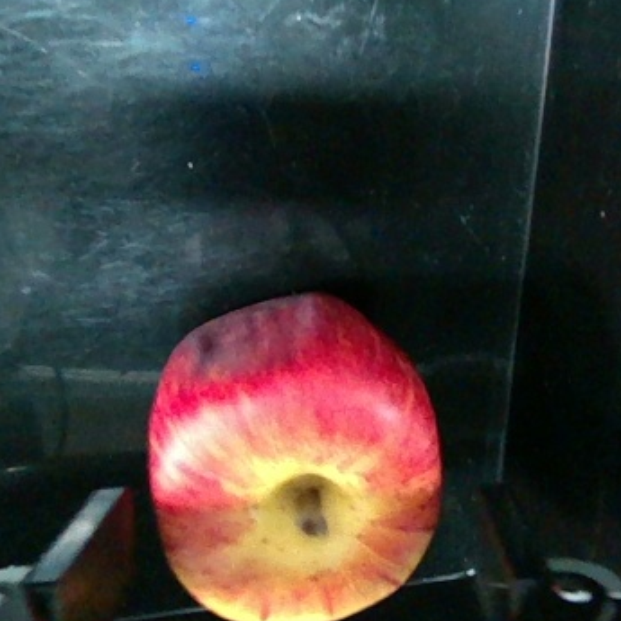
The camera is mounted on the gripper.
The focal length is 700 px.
Pointing the TCP at the apple means moving it in the image up.
